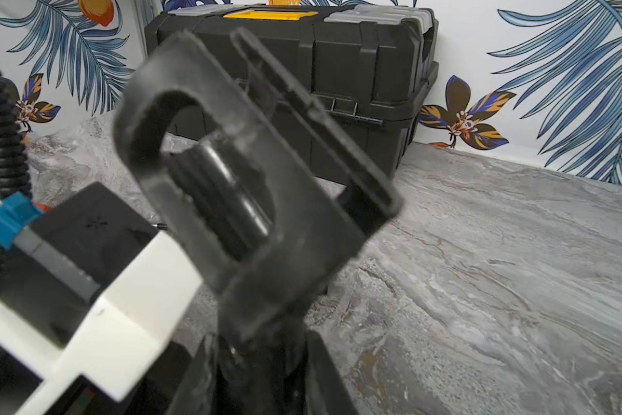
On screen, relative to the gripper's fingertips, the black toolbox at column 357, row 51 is higher.
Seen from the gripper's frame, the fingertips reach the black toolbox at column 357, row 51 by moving 94 mm to the right, 38 mm up and 293 mm forward.
